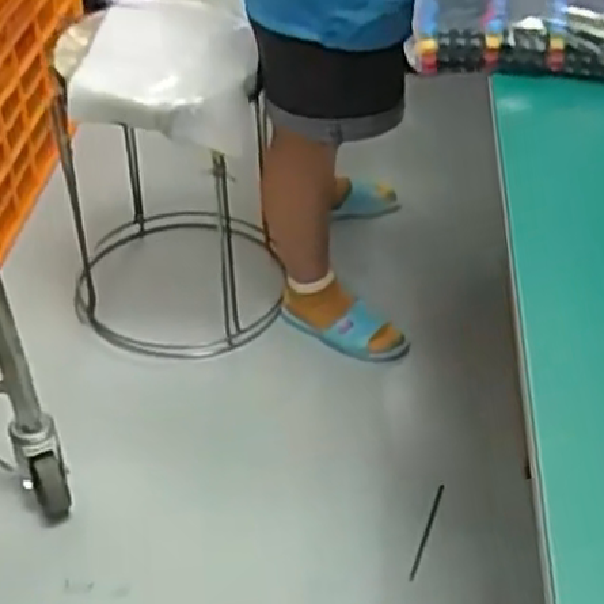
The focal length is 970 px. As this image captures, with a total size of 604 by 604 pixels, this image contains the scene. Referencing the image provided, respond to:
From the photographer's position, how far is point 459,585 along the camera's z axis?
1.215 metres

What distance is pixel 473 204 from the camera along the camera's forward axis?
1.814 metres

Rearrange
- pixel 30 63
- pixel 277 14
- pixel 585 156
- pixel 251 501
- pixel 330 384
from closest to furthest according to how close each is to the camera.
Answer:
pixel 585 156
pixel 277 14
pixel 251 501
pixel 330 384
pixel 30 63

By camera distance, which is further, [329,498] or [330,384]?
[330,384]

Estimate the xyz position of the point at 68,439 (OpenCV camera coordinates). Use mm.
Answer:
(-344, 205, 1503)

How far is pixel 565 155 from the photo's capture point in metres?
0.799

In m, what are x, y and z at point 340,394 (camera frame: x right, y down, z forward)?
(0.061, 0.146, 1.533)

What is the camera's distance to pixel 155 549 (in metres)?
1.329

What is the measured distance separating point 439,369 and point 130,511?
67.4 centimetres

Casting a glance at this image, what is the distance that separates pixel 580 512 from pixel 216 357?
2.791 ft

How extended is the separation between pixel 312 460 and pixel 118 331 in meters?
0.404

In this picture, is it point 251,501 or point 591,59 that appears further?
point 251,501

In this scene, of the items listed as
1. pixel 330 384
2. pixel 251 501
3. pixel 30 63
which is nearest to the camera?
pixel 251 501

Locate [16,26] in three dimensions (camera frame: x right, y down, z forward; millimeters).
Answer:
(-448, -438, 1621)

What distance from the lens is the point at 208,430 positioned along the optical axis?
4.897 feet

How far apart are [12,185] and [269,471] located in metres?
0.733

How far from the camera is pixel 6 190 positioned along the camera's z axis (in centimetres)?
176.1

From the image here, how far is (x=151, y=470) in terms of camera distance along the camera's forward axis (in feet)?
4.703

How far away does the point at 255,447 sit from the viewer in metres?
1.446

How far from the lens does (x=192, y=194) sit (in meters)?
1.724

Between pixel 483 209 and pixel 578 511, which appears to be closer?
pixel 578 511

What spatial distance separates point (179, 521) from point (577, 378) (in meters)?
0.720

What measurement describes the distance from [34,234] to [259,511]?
71.8cm
